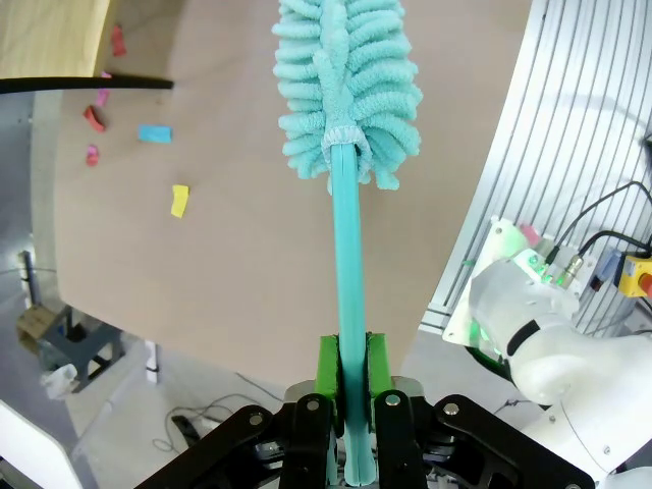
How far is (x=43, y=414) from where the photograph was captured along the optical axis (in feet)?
7.125

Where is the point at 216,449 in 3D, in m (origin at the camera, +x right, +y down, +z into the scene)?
(-0.031, 0.054, 0.087)

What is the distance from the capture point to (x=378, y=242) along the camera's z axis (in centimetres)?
45.7

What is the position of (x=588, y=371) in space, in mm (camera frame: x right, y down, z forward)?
(274, 128, 310)

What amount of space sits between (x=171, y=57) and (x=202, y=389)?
1752 millimetres

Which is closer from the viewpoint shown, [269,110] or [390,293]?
[269,110]

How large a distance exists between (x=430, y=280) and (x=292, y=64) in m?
0.377

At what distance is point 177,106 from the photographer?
0.414m

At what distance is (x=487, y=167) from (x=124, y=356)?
6.503 ft

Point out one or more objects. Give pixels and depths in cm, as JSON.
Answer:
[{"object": "duster", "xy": [346, 82], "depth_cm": 13.5}]

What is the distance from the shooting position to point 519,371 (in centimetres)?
40.7

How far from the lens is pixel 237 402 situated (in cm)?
176.9

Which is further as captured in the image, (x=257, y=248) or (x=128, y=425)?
(x=128, y=425)

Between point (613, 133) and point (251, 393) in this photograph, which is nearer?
point (613, 133)

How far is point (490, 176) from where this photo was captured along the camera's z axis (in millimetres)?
542

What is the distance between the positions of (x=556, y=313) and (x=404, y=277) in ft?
0.749

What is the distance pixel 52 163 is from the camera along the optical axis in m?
1.416

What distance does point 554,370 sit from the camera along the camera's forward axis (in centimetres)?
36.0
